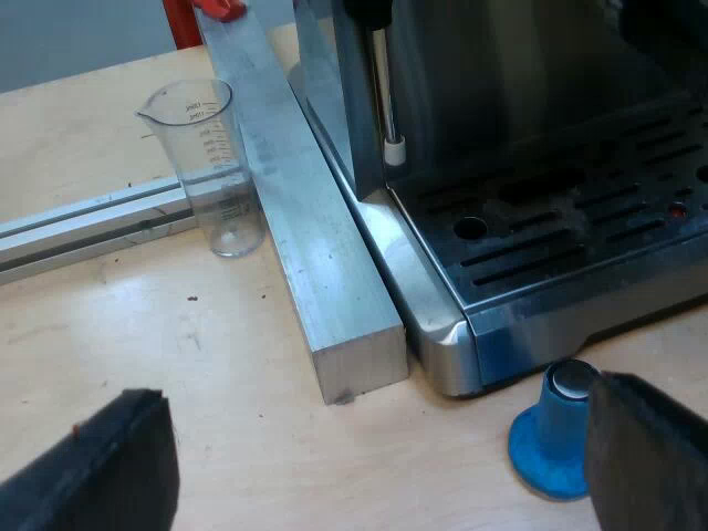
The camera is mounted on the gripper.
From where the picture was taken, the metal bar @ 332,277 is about 378 millimetres away.
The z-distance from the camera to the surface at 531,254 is 367 millimetres.
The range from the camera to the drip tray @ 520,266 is 362 millimetres.
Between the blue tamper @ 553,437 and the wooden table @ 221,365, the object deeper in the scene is the wooden table.
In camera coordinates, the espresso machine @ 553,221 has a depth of 382 millimetres.
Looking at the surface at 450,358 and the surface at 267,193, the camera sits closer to the surface at 450,358.
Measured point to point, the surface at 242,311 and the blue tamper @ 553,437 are 215 millimetres apart.
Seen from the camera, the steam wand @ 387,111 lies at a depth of 374 millimetres.
